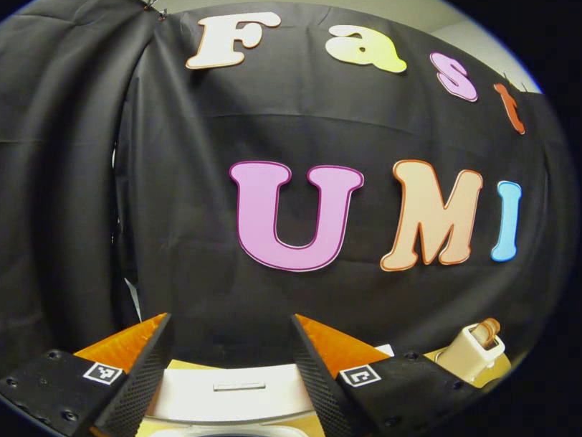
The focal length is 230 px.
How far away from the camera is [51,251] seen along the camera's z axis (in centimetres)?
25.2

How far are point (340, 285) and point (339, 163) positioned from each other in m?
0.336

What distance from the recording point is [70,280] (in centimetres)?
29.3

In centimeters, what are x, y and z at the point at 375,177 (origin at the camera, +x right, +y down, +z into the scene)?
(21.2, -11.1, 53.3)

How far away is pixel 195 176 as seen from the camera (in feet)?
1.667

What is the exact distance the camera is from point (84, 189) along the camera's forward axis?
0.324m

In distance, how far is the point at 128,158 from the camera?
0.409m

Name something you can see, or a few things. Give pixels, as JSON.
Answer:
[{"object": "lid", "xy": [230, 394]}, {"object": "toaster", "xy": [471, 351]}]

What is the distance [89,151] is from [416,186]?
2.557 ft

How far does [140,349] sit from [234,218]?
18.56 inches

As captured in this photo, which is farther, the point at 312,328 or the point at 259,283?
the point at 259,283

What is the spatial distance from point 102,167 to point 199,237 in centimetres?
29.8

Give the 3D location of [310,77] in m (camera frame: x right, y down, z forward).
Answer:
(0.078, -0.415, 0.499)

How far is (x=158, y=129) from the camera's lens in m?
0.449

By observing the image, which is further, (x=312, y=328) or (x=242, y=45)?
(x=242, y=45)

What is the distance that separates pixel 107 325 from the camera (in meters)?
0.363

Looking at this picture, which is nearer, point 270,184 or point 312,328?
point 312,328

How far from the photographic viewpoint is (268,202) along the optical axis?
53.8 cm
